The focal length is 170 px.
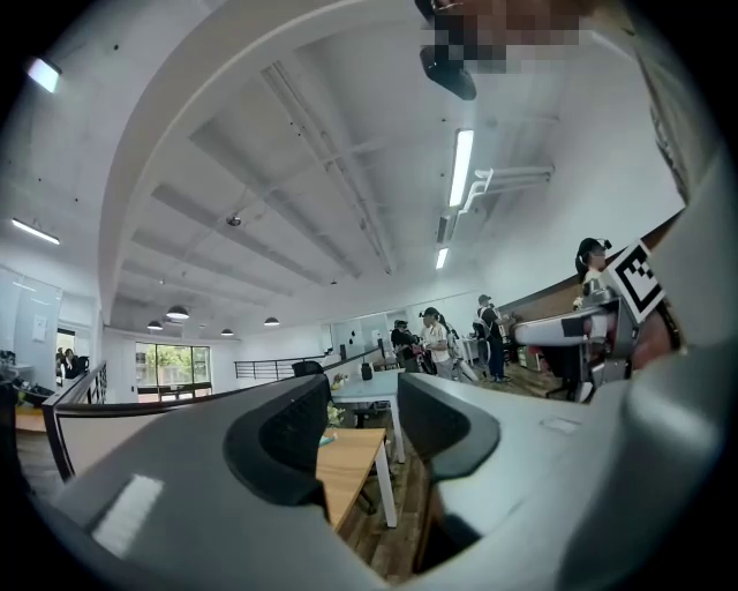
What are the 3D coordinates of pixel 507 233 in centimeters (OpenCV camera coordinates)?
(338.4, -136.5, 328.9)

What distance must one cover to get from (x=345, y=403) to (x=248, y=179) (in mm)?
3175

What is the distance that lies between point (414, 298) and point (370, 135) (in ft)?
15.603

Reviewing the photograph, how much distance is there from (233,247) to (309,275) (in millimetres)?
2622

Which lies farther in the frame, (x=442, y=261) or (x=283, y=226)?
(x=442, y=261)

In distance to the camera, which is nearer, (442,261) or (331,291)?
(442,261)

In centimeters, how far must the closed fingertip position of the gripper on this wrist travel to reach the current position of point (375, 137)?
265.5

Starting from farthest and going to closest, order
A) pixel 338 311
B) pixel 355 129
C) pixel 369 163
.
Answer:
pixel 338 311 > pixel 369 163 > pixel 355 129

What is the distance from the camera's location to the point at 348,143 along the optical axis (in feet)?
5.954

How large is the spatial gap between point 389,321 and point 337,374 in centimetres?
391.1

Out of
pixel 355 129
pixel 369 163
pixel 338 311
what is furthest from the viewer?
pixel 338 311

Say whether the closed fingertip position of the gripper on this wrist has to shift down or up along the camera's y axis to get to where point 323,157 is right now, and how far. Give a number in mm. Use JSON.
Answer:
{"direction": "up", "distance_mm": 1766}

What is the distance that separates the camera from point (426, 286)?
563.3 centimetres

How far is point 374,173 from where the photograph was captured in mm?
2376

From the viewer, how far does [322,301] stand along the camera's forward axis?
6401 mm

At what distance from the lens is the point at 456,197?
2.160 meters

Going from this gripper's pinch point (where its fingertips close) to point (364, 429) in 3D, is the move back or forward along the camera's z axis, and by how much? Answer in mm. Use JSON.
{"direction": "forward", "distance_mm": 717}

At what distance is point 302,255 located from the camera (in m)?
4.723

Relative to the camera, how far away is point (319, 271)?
5879 millimetres

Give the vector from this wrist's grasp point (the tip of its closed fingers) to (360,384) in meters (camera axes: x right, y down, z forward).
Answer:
(-0.053, 1.082, 1.853)

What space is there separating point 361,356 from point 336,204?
2928mm

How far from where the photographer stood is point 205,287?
4.498m

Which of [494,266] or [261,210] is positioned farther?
[494,266]

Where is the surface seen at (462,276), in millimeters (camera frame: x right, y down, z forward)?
(3317, -513, 5355)

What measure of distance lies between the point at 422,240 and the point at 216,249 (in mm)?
5319

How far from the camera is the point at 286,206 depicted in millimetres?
2812

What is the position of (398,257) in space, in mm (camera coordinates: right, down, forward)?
(1081, -1065, 5352)
